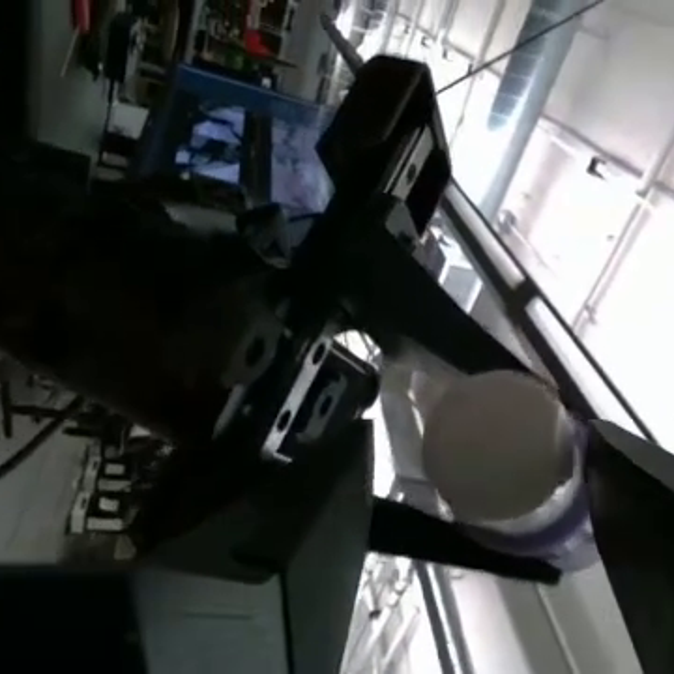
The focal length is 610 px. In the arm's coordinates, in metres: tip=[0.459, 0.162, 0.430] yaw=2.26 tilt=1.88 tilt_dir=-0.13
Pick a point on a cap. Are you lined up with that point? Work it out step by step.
Cap: at (491, 440)
Where the gripper would land if it went straight down: (480, 444)
Gap right in the image ≈ 0.003 m
Gap up in the image ≈ 0.000 m
Image right, in the arm's axes = (cos(yaw), sin(yaw)) = (cos(2.26), sin(2.26)) = (-0.636, 0.772)
Image up, in the arm's axes = (-sin(yaw), cos(yaw)) = (-0.772, -0.636)
Move = gap right · image right + gap up · image up = 0.003 · (-0.636, 0.772) + 0.000 · (-0.772, -0.636) = (-0.002, 0.002) m
Target = tip + move = (0.459, 0.162) + (-0.002, 0.002) = (0.457, 0.164) m
Distance to move = √((-0.002)² + 0.002²) = 0.003 m
Lined up (within 0.02 m)? 0.003 < 0.02, so yes
